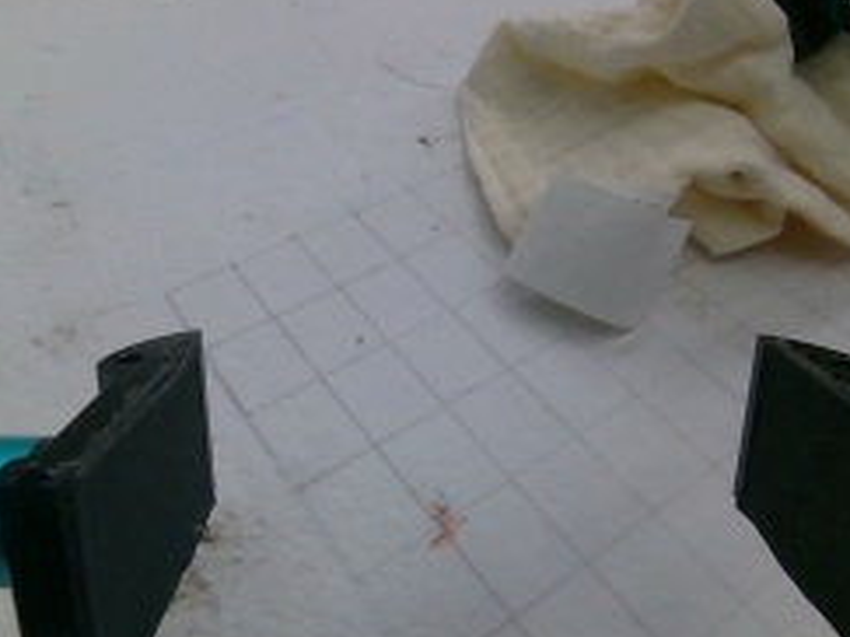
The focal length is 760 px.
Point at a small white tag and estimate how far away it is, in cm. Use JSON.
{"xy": [596, 253], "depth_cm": 19.3}
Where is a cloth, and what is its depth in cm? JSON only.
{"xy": [652, 99], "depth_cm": 22.6}
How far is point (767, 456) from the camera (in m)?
0.10
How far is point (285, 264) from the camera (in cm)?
21.1
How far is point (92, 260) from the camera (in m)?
0.21
